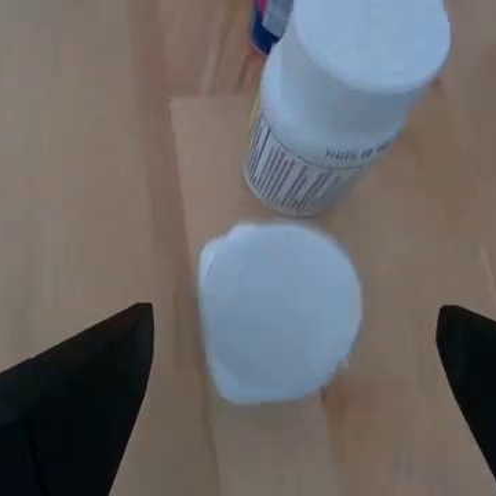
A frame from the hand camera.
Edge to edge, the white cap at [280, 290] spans 0.041 m.
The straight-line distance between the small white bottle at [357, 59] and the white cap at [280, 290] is 0.064 m.
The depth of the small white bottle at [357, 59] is 0.117 m.
